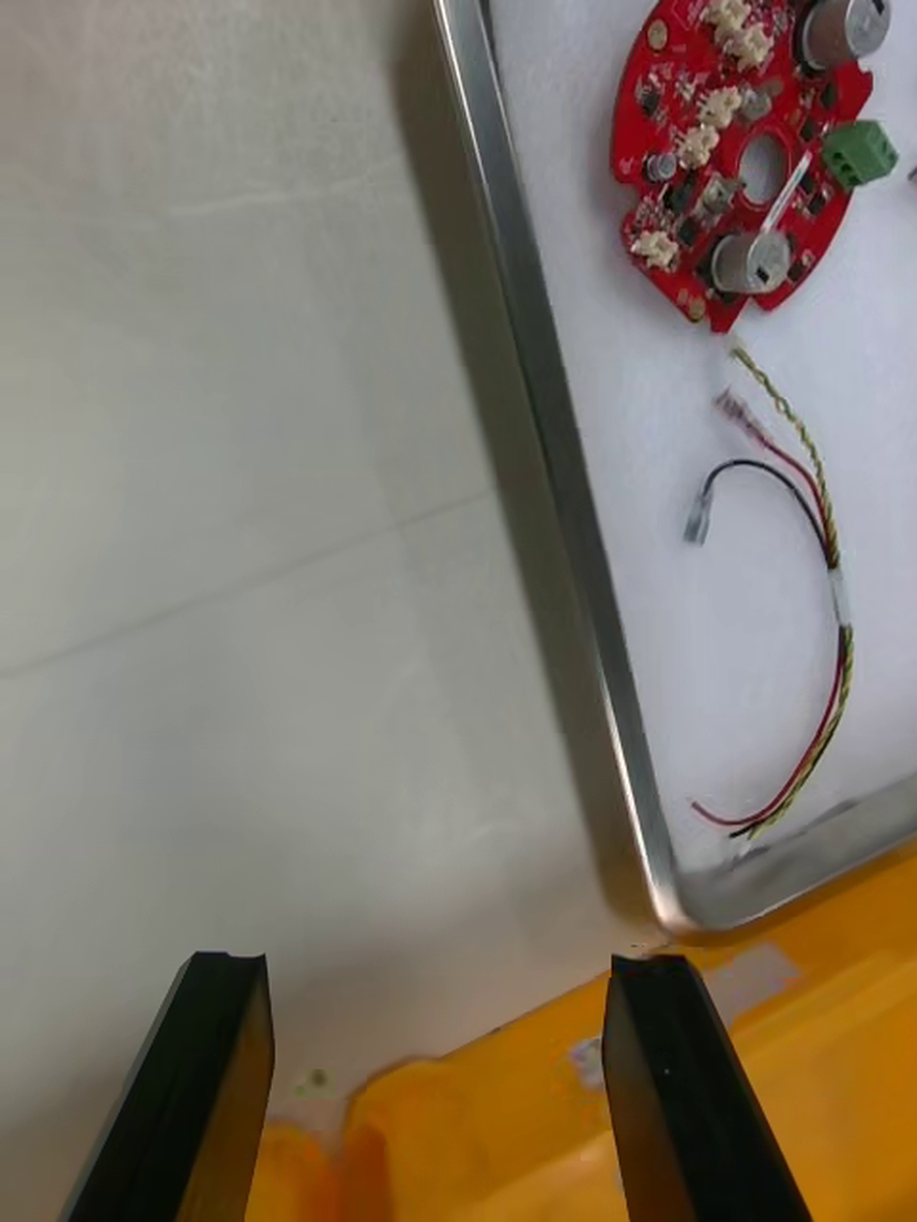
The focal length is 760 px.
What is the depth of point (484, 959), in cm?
28.9
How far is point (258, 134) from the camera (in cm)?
18.8
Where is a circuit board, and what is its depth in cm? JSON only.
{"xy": [692, 96], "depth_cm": 20.2}
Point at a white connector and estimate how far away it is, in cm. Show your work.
Location: (660, 252)
Opposite edges: (641, 236), (671, 262)
Apparent span = √((671 − 641)² + (262 − 236)²) = 40 px
Actual span ≈ 1.1 cm
Depth = focal length × actual span ÷ apparent span = 760 × 1.1 ÷ 40 = 20.9 cm
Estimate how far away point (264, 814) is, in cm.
24.1
